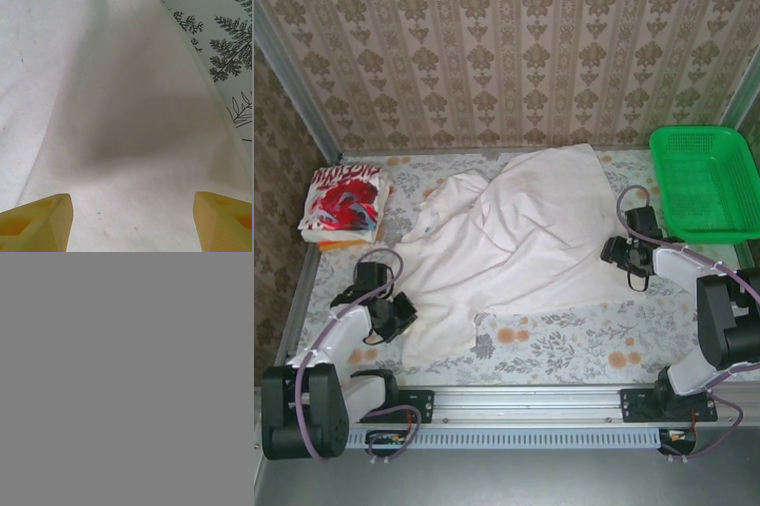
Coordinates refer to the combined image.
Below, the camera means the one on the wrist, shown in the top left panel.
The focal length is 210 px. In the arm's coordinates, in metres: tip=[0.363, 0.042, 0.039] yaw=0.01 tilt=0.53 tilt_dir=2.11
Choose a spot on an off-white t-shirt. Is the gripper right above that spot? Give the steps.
Off-white t-shirt: pixel (118, 128)
Spot straight below the gripper: (146, 185)
Gap right in the image ≈ -0.015 m
Gap up in the image ≈ 0.032 m
Image right, in the arm's axes = (cos(yaw), sin(yaw)) = (cos(0.01), sin(0.01)) = (1.000, 0.010)
Image up, in the arm's axes = (-sin(yaw), cos(yaw)) = (-0.010, 1.000)
Move = gap right × image right + gap up × image up = -0.015 × (1.000, 0.010) + 0.032 × (-0.010, 1.000) = (-0.015, 0.032) m
Goal = tip + move = (0.363, 0.042) + (-0.015, 0.032) = (0.348, 0.074) m
Distance to move = √((-0.015)² + 0.032²) = 0.035 m
Lined up (within 0.02 m)? 0.035 ≥ 0.02, so no
